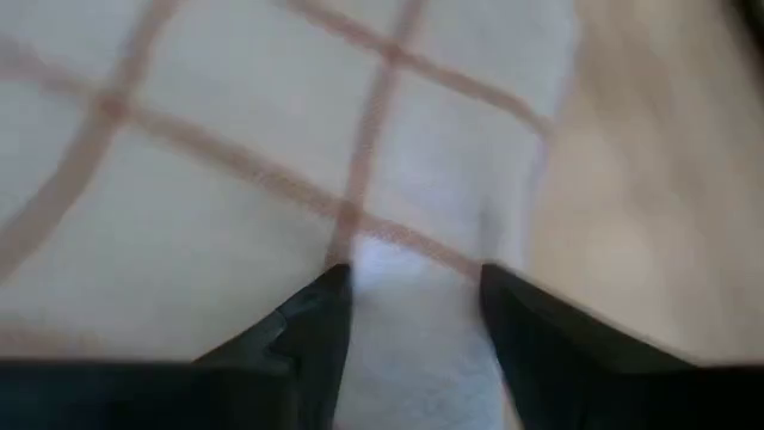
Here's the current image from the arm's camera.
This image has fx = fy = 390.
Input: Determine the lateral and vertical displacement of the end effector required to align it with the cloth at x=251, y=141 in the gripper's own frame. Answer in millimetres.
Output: left 48 mm, then up 36 mm
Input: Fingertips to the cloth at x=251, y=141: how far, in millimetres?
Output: 63 mm
